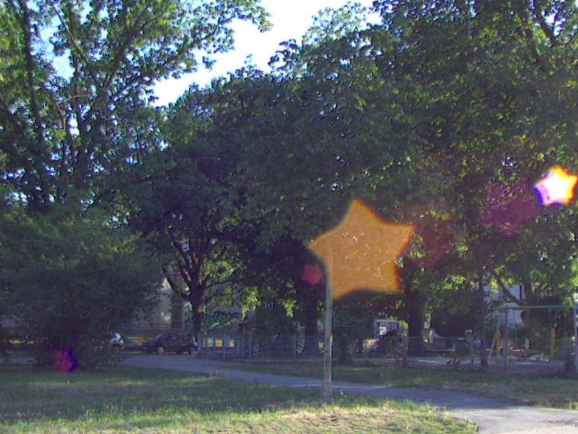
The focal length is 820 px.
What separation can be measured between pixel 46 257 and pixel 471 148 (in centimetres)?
1238

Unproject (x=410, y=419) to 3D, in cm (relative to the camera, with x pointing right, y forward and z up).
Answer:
(182, 1240, -294)

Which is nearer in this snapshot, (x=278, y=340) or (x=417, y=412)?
(x=417, y=412)

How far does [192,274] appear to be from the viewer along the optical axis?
6243 centimetres

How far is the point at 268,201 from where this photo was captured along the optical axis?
13137 mm

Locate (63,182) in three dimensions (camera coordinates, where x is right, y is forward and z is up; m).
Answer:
(-8.23, 29.24, 1.23)

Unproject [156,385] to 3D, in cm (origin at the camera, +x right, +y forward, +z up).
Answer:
(-290, 1733, -350)

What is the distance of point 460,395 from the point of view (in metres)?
16.6

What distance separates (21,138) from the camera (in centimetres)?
3341

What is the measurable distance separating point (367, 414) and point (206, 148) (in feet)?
82.9

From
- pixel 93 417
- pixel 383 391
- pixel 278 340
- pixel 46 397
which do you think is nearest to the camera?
pixel 93 417

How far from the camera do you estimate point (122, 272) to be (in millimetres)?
20296

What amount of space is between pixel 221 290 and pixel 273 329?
27.4 m

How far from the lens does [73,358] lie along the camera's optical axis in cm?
2169

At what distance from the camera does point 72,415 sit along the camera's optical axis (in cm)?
1161

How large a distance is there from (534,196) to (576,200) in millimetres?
1181

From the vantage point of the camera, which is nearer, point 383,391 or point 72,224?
point 383,391

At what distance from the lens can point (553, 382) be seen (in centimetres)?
1875

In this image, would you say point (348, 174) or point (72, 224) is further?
point (72, 224)

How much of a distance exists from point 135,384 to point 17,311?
16.4 feet

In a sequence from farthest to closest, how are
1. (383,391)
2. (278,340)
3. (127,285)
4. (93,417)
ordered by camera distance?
1. (278,340)
2. (127,285)
3. (383,391)
4. (93,417)

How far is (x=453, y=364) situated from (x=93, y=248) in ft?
37.6

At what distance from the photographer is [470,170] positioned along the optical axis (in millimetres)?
19359
